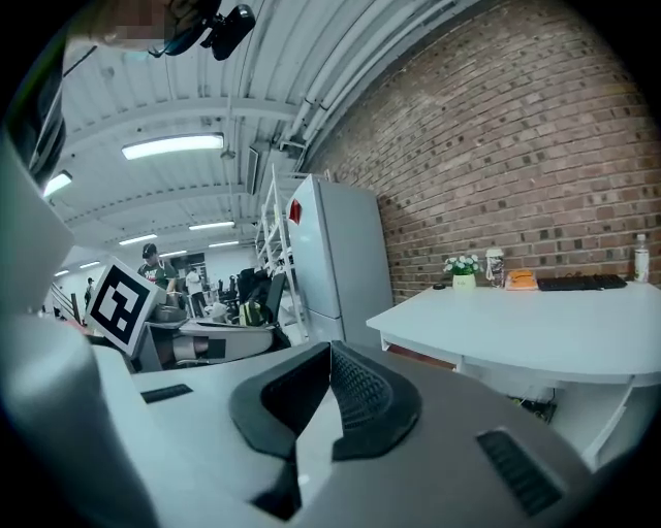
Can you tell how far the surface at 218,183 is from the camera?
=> Approximately 238.3 cm
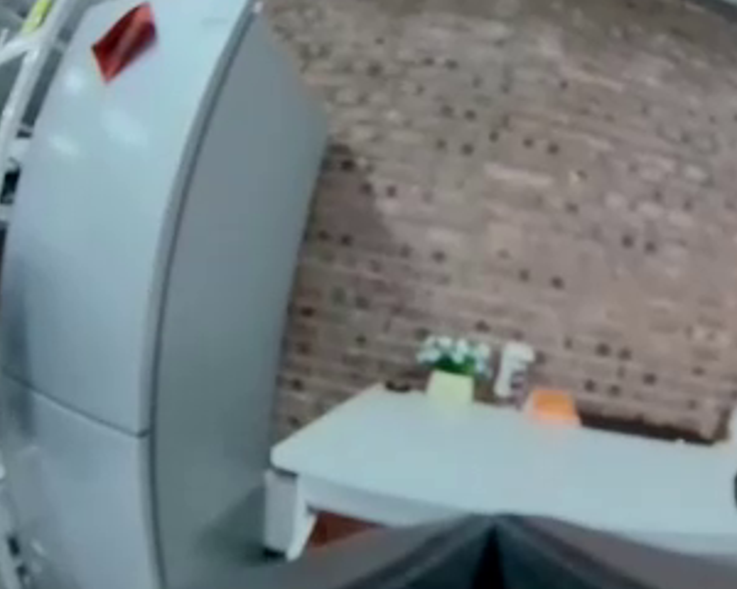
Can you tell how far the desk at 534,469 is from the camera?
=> Approximately 55.5 cm
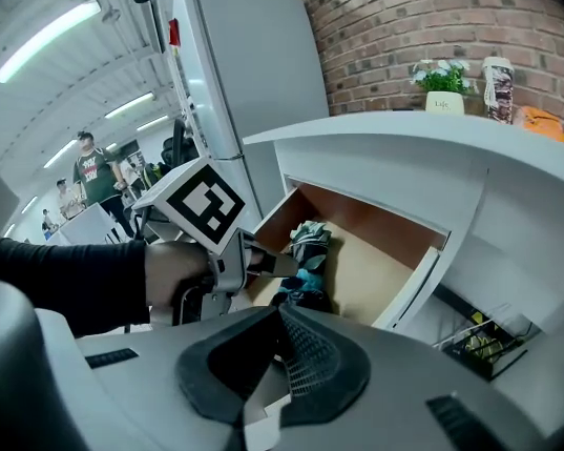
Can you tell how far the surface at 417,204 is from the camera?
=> Approximately 12.2 cm
